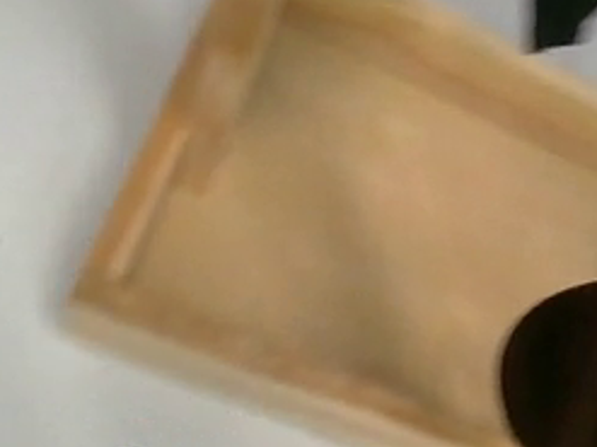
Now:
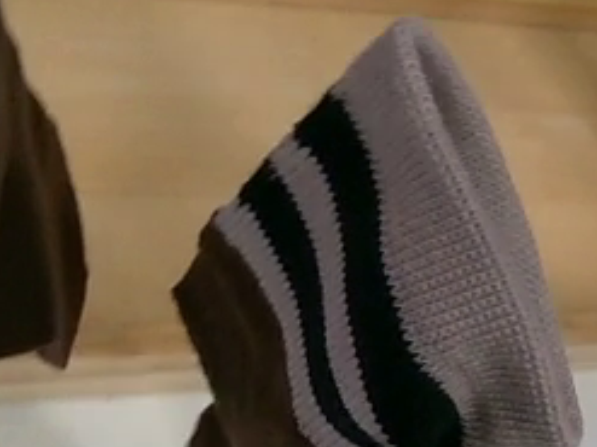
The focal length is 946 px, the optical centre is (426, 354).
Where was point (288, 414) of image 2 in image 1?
moved
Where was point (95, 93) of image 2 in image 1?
[567, 249]
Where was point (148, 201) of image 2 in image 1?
hidden
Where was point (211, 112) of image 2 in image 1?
out of view
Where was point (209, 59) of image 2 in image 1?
out of view
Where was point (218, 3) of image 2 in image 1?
out of view
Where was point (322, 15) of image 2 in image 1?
out of view
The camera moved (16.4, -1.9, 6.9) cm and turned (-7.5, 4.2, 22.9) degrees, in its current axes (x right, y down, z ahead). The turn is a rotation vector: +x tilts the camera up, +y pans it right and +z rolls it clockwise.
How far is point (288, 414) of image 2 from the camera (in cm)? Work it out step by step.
Match in image 1: it moved, so can't triangulate
Estimated depth ≈ 15.5 cm
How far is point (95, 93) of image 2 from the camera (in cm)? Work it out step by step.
Match in image 1: (567, 249)
Lens distortion: small
With the camera's turn undone = (567, 249) rotated by (7.5, -4.2, -22.9) degrees = (424, 91)
Disparity in x = 424 - 95 = 329 px
Pixels from centre = 424 - 426 = -2 px
Depth = (focal length * move right - pixels from centre * move ahead) / disparity = (946 * 16.4 - (-2) * 6.9) / 329 = (15514.4 - (-13.8)) / 329 = 15528.2 / 329 = 47.2 cm
